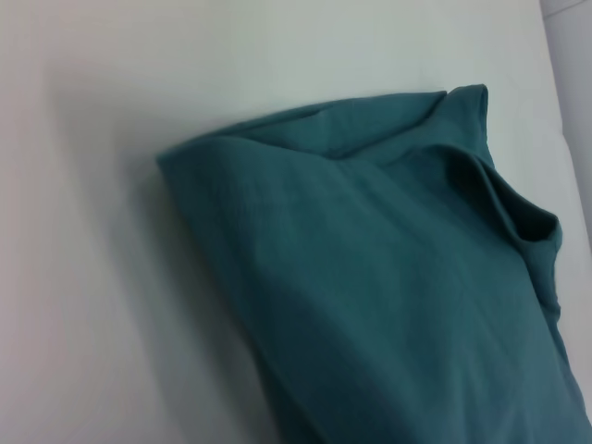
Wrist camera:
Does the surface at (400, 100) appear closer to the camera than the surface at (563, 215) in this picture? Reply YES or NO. YES.
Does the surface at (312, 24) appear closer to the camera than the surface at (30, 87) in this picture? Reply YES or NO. NO.
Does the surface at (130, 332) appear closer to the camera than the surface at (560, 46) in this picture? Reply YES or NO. YES.
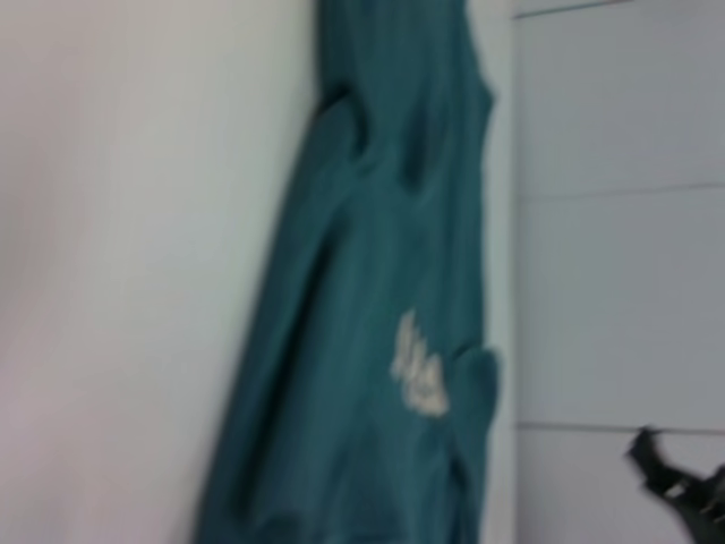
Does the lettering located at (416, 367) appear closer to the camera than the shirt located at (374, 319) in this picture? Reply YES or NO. NO.
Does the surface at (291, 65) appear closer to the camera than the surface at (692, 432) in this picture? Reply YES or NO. YES.
